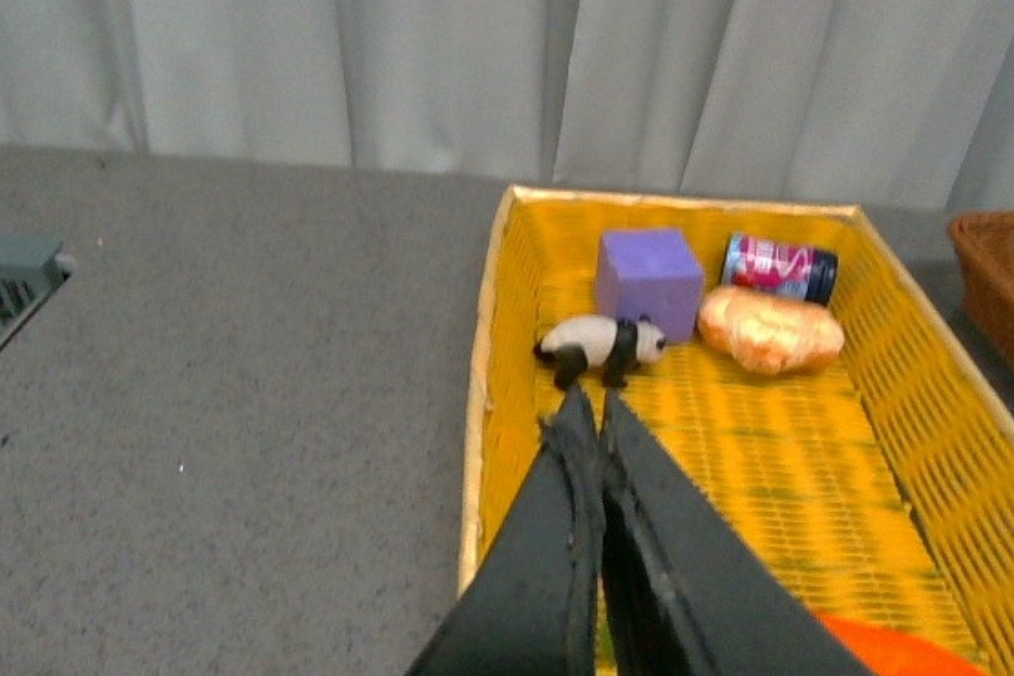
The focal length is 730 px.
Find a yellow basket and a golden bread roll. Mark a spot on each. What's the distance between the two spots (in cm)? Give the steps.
Yellow basket: pixel (883, 483), depth ≈ 42.9 cm
Golden bread roll: pixel (773, 333), depth ≈ 46.7 cm
Gap across the image ≈ 10.1 cm
Depth gap = 46.7 − 42.9 = 3.8 cm
Total distance = √(gap across the image² + depth gap²) = √(10.1² + 3.8²) = 10.8 cm
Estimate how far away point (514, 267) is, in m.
0.53
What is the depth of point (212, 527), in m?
0.39
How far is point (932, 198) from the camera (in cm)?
72.4
